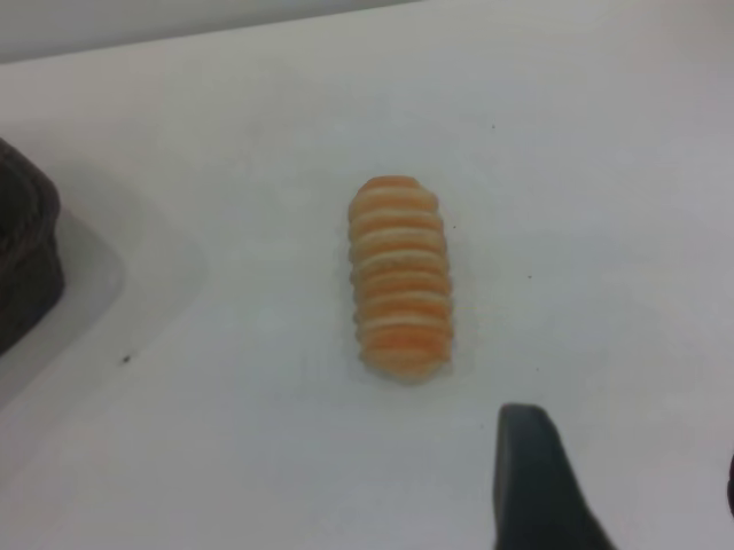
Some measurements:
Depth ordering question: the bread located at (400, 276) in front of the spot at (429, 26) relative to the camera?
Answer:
yep
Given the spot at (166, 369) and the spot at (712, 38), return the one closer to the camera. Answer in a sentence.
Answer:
In this photo, of the spot at (166, 369) and the spot at (712, 38), the one closer to the camera is the spot at (166, 369).
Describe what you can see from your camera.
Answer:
An orange-tan, ridged item that looks like a piece of bread or a toy version of one lies on a pale, flat surface. Part of a dark, rounded object shows at the left edge, and a blurry dark finger, probably from my gripper, reaches in from the bottom. A few small dark specks are scattered on the surface.
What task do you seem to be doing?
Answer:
Probably picking up the ridged, bread-like item
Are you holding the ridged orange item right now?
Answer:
No, it's lying on the surface.
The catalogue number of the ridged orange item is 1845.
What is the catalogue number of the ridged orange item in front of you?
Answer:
Its catalogue number is 1845.
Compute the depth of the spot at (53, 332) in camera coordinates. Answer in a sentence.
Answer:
Measured from the camera, the spot at (53, 332) is 48.9 centimetres away.
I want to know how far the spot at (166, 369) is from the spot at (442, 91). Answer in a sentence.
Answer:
The vector from the spot at (166, 369) to the spot at (442, 91) has a length of 30.4 centimetres.
